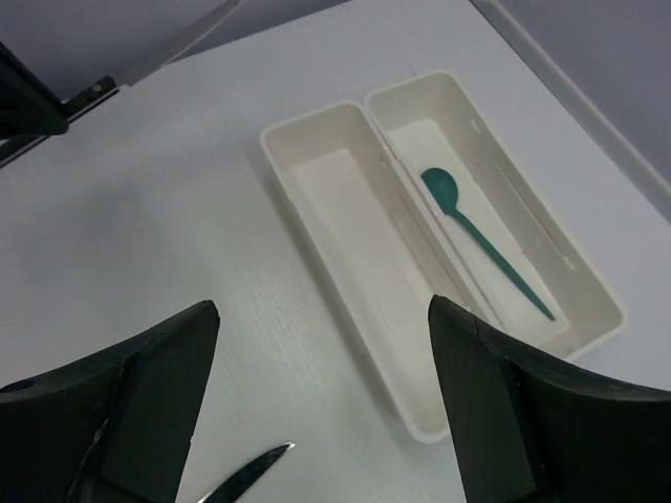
> I want to know how far the teal spoon at <482, 241> is from the camera. Tell me briefly.
377 millimeters, roughly.
> Of the spot at pixel <588, 38> and the spot at pixel <425, 237>, which lies nearer to the camera? Tell me briefly.
It's the spot at pixel <425, 237>.
> I want to know how far the spot at pixel <93, 48> is from the camera. Tell me briefly.
The spot at pixel <93, 48> sits about 419 millimeters away.
> Given the spot at pixel <217, 264> and the spot at pixel <577, 153>, return the one farther from the camera. Tell me briefly.
The more distant is the spot at pixel <577, 153>.
